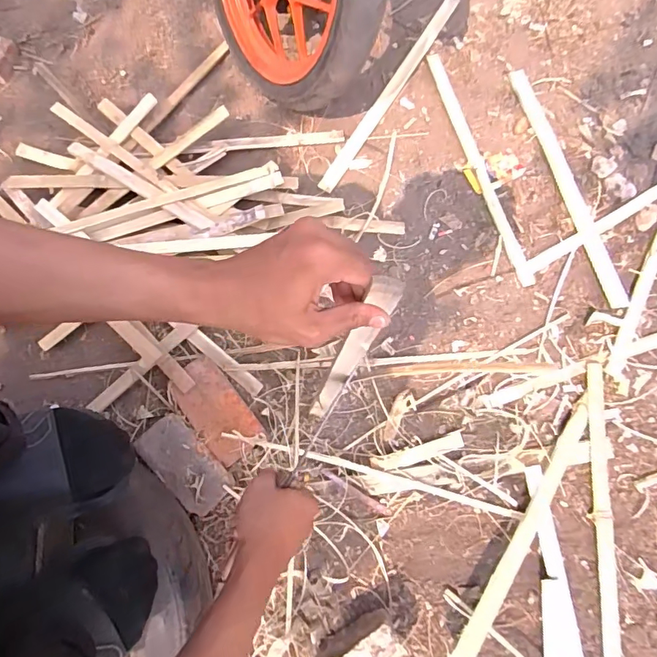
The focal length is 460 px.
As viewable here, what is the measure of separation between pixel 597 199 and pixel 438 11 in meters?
0.54

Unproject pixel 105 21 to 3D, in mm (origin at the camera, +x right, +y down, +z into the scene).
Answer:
(-501, -684, 979)

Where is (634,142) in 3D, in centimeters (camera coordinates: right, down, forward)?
(61.7, -37.9, 98.0)

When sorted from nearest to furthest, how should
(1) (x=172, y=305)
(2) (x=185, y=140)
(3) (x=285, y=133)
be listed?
1. (1) (x=172, y=305)
2. (2) (x=185, y=140)
3. (3) (x=285, y=133)

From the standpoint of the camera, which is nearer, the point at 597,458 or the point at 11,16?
the point at 597,458

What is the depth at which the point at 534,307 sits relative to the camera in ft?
2.85

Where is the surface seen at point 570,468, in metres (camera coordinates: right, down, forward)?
(0.393, 0.228, 0.802)

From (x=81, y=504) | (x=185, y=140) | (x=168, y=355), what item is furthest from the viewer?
(x=185, y=140)

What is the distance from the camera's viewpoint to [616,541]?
78.3 cm

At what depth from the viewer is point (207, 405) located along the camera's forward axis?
755 millimetres

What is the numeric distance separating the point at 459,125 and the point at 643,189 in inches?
14.81

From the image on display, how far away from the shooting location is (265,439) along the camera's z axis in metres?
0.75

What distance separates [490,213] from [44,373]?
87.0 centimetres

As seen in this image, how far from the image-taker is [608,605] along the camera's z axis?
75.5 cm

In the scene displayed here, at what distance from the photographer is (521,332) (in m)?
0.85

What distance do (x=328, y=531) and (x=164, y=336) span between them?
0.43 metres

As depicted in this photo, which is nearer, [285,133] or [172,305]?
[172,305]

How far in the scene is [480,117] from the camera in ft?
3.21

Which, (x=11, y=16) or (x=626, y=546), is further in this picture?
(x=11, y=16)

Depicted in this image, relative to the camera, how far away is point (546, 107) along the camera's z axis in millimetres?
992

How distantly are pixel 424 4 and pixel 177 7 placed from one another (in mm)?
555

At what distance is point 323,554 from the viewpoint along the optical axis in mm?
750

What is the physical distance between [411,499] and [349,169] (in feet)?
2.04
